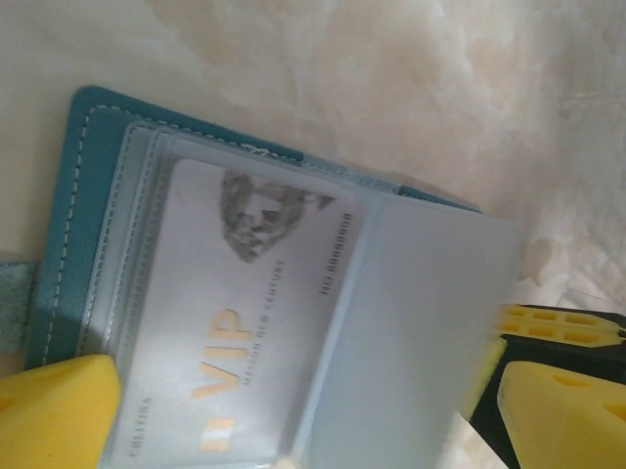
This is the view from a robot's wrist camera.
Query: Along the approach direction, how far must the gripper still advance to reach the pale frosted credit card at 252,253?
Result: ~2.5 cm
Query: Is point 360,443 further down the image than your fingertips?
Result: yes
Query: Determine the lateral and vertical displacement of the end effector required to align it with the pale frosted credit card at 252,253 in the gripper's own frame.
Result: left by 1.6 cm; up by 2.1 cm
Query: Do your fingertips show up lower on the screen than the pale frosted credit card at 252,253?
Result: yes
